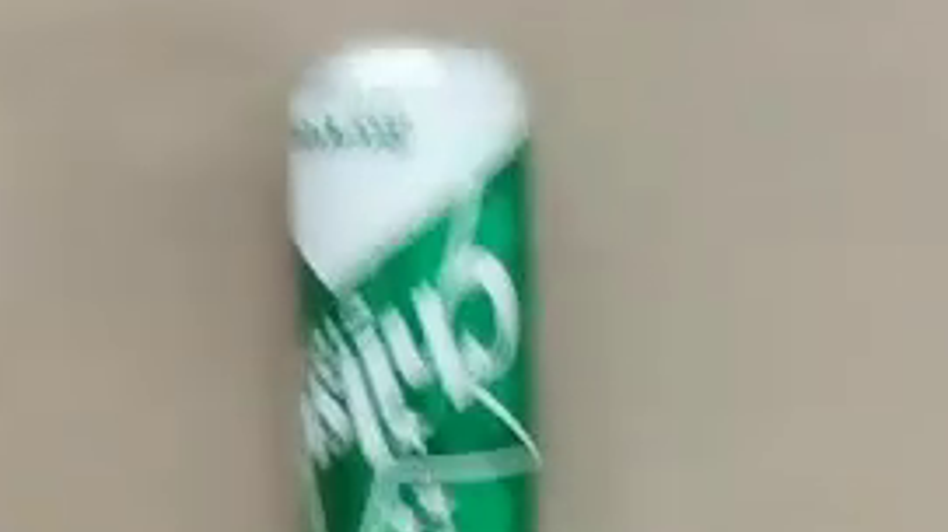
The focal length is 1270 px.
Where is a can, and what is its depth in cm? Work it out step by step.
Location: (414, 379)
Endpoints: (300, 376), (535, 368)
Apparent size = √((535 − 300)² + (376 − 368)²) = 235 px
Real size ≈ 4.9 cm
Depth = focal length × real size / apparent size = 1270 × 4.9 / 235 = 26.5 cm
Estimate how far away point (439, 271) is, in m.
0.249
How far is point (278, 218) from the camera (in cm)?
29.3
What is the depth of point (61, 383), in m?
0.287
